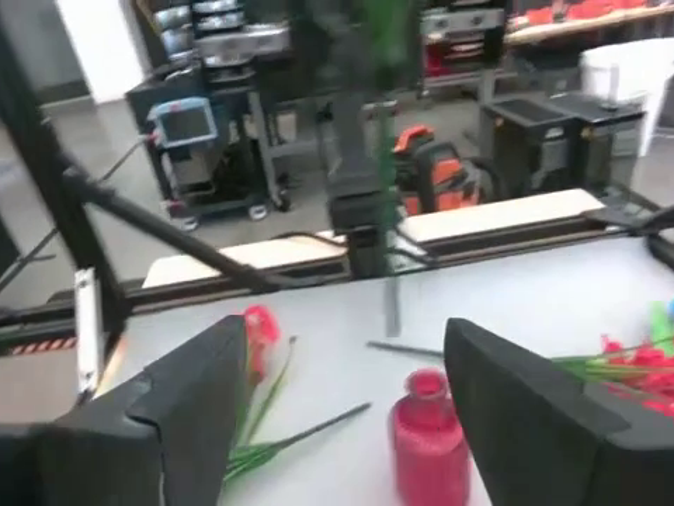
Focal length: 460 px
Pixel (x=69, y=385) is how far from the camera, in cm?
around 59.9 centimetres
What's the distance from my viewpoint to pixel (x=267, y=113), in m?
around 2.635 metres
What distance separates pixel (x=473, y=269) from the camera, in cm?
around 60.9 centimetres
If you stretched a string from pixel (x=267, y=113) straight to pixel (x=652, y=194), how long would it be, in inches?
around 81.3 inches
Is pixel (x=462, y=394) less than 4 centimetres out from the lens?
no
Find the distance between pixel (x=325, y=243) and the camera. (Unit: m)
around 0.717 metres
